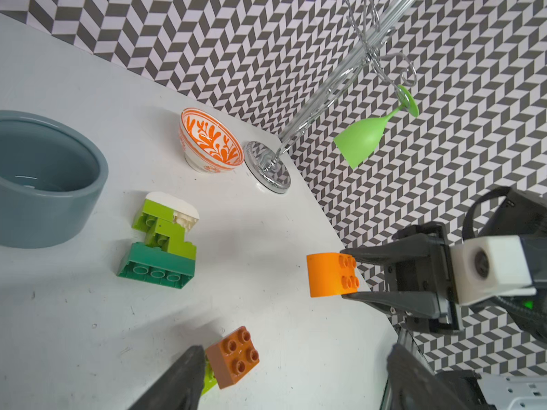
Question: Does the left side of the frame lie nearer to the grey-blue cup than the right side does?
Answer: yes

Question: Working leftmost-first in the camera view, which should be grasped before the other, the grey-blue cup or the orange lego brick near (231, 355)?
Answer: the grey-blue cup

